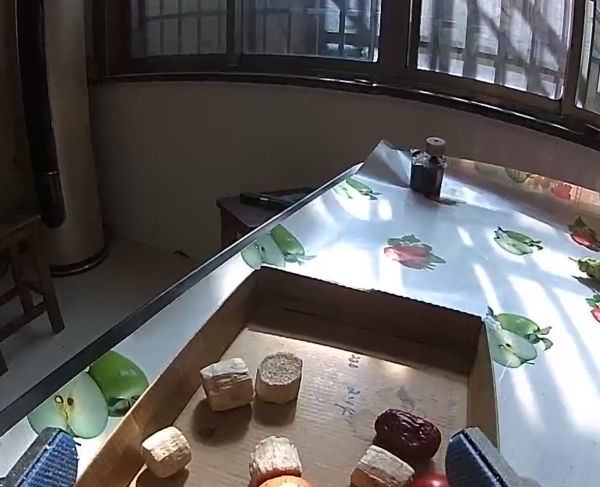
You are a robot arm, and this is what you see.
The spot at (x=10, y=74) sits 1.44 m from the camera.
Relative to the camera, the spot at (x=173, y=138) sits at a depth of 1.76 m.
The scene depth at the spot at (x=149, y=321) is 0.33 m.
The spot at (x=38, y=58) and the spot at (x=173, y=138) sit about 0.68 m from each other.
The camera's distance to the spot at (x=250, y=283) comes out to 0.38 m.
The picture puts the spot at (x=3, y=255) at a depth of 1.50 m.
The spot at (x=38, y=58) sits 1.42 m from the camera.
